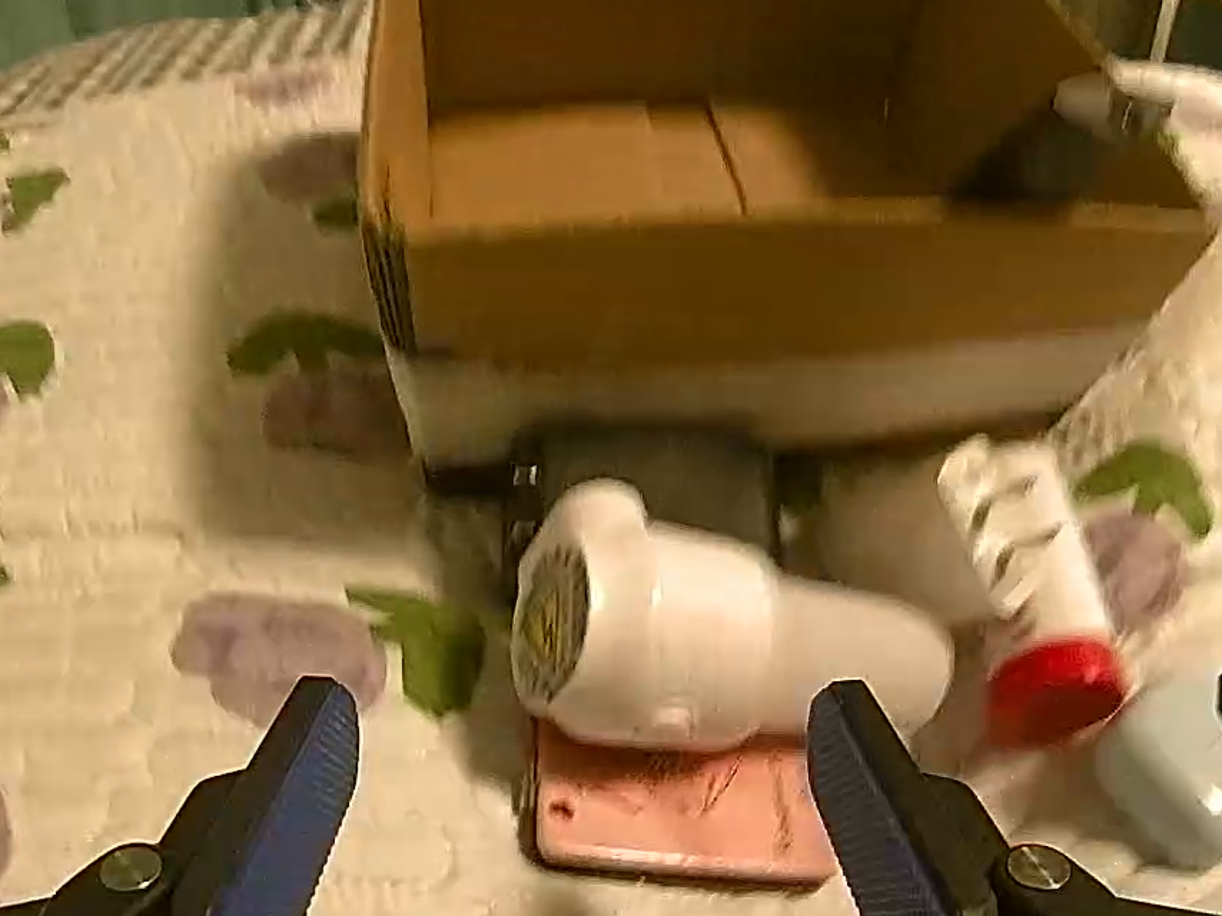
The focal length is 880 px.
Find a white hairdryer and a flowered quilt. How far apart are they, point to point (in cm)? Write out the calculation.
White hairdryer: at (663, 637), depth ≈ 15.2 cm
Flowered quilt: at (35, 475), depth ≈ 22.4 cm
Gap across the image ≈ 17.7 cm
Depth gap = 22.4 - 15.2 = 7.2 cm
Total distance = sqrt(gap across the image^2 + depth gap^2) = sqrt(17.7^2 + 7.2^2) = 19.1 cm
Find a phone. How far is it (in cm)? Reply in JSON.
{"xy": [734, 817], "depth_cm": 17.1}
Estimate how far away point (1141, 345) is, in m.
0.28
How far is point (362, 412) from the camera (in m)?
0.26
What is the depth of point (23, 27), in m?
1.06
